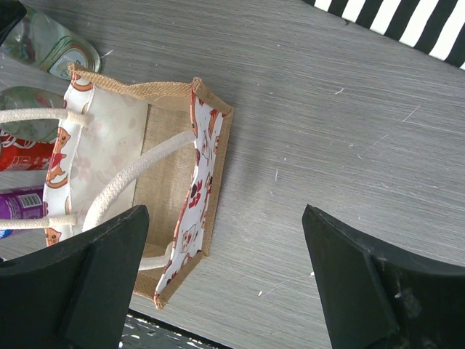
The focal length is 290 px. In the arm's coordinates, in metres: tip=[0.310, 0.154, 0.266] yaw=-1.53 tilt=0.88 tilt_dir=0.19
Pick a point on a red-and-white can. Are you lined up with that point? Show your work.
Red-and-white can: pixel (19, 154)
Spot straight below the gripper: (259, 188)
Gap right in the picture ≈ -0.295 m
Gap up in the picture ≈ 0.045 m
Picture right, in the arm's axes = (cos(yaw), sin(yaw)) = (cos(-1.53), sin(-1.53)) = (0.041, -0.999)
Picture up, in the arm's axes = (-sin(yaw), cos(yaw)) = (0.999, 0.041)
Move = gap right × picture right + gap up × picture up = -0.295 × (0.041, -0.999) + 0.045 × (0.999, 0.041) = (0.033, 0.297) m
New position = tip + move = (0.310, 0.154) + (0.033, 0.297) = (0.343, 0.451) m
Length of the move = √(0.033² + 0.297²) = 0.299 m
Lined up (within 0.02 m)? 0.299 ≥ 0.02, so no
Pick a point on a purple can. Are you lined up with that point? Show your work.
Purple can: pixel (19, 203)
Spot straight below the gripper: (259, 188)
Gap right in the picture ≈ -0.310 m
Gap up in the picture ≈ -0.018 m
Picture right, in the arm's axes = (cos(yaw), sin(yaw)) = (cos(-1.53), sin(-1.53)) = (0.041, -0.999)
Picture up, in the arm's axes = (-sin(yaw), cos(yaw)) = (0.999, 0.041)
Move = gap right × picture right + gap up × picture up = -0.310 × (0.041, -0.999) + (-0.018) × (0.999, 0.041) = (-0.031, 0.309) m
New position = tip + move = (0.310, 0.154) + (-0.031, 0.309) = (0.279, 0.463) m
Length of the move = √((-0.031)² + 0.309²) = 0.311 m
Lined up (within 0.02 m)? 0.311 ≥ 0.02, so no
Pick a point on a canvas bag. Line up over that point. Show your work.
Canvas bag: pixel (175, 123)
Spot straight below the gripper: (259, 188)
Gap right in the picture ≈ -0.121 m
Gap up in the picture ≈ 0.093 m
Picture right, in the arm's axes = (cos(yaw), sin(yaw)) = (cos(-1.53), sin(-1.53)) = (0.041, -0.999)
Picture up, in the arm's axes = (-sin(yaw), cos(yaw)) = (0.999, 0.041)
Move = gap right × picture right + gap up × picture up = -0.121 × (0.041, -0.999) + 0.093 × (0.999, 0.041) = (0.088, 0.125) m
New position = tip + move = (0.310, 0.154) + (0.088, 0.125) = (0.398, 0.279) m
Length of the move = √(0.088² + 0.125²) = 0.153 m
Lined up before the move (within 0.02 m)? 0.153 ≥ 0.02, so no
